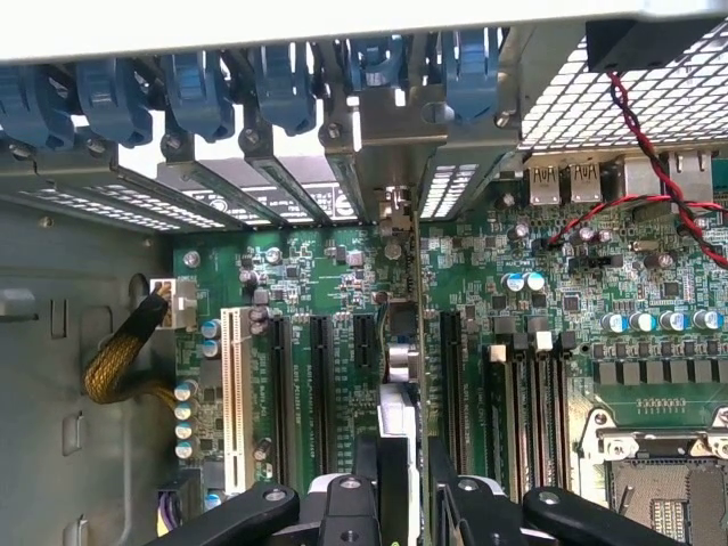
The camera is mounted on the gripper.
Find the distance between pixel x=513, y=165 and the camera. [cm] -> Its depth is about 18.8 cm.
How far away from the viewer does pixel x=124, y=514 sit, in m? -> Pixel x=124, y=514 sits about 0.190 m away.
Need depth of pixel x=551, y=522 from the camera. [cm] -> Maybe 8.4 cm.
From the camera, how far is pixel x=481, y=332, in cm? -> Close to 21.4 cm.
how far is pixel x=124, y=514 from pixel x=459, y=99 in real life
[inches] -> 8.2 in
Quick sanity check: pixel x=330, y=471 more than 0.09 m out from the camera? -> Yes.
